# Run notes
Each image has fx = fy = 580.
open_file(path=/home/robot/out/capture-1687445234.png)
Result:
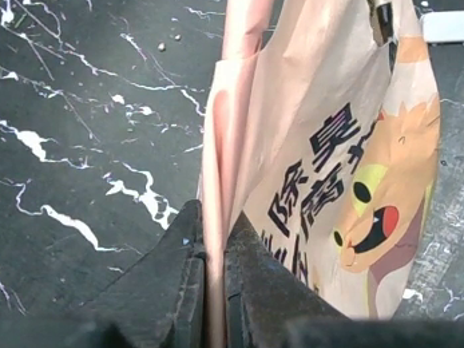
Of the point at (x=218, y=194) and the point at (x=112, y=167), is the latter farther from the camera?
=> Yes
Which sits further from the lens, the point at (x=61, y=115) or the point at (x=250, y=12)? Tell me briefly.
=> Farther: the point at (x=61, y=115)
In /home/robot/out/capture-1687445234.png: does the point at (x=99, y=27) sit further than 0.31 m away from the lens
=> Yes
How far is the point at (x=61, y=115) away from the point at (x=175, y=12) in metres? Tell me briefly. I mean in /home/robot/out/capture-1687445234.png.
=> Close to 0.109 m.
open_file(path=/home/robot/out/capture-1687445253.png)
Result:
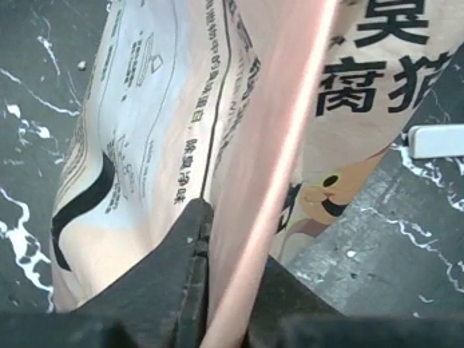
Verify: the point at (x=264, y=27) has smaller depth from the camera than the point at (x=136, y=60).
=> Yes
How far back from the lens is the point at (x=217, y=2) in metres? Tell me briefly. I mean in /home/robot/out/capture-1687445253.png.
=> 0.174 m.
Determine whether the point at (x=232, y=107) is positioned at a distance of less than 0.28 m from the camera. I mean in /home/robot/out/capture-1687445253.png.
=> Yes
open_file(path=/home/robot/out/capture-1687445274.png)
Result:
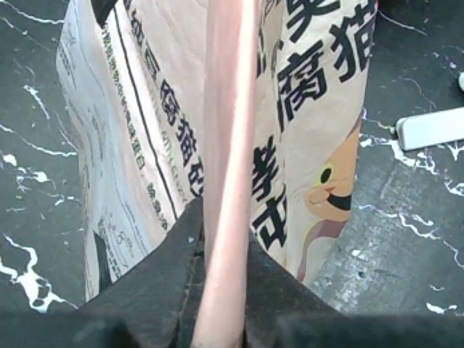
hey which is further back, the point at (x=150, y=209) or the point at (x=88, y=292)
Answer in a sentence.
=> The point at (x=88, y=292) is further away.
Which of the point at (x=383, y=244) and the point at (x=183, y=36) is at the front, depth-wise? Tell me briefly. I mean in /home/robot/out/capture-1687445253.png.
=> The point at (x=183, y=36), by the look of it.
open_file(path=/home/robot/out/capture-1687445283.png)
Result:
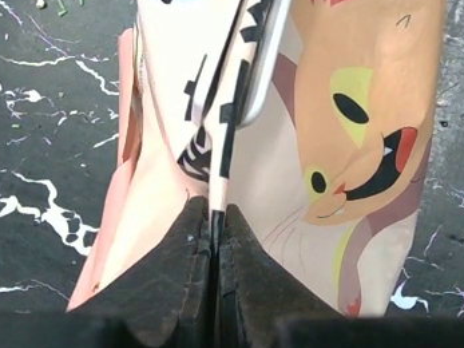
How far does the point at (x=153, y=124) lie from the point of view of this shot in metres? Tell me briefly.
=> Roughly 0.148 m from the viewpoint.
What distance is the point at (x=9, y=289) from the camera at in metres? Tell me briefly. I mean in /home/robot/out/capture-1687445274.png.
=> Roughly 0.335 m from the viewpoint.
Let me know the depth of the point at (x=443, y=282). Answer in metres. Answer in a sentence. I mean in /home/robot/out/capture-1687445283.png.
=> I'd estimate 0.283 m.
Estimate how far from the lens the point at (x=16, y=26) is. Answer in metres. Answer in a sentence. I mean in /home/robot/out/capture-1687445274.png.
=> I'd estimate 0.369 m.
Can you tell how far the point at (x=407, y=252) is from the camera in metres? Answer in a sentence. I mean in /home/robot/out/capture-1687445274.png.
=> The camera is 0.361 m from the point at (x=407, y=252).
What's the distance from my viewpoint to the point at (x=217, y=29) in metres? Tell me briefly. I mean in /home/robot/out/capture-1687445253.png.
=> Somewhere near 0.174 m.
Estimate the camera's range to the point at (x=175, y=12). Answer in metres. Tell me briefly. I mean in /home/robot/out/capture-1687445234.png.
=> Close to 0.410 m.
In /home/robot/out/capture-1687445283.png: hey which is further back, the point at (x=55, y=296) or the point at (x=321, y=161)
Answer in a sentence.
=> The point at (x=55, y=296) is further away.
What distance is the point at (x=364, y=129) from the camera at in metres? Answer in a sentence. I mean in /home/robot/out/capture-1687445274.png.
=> The camera is 0.376 m from the point at (x=364, y=129).
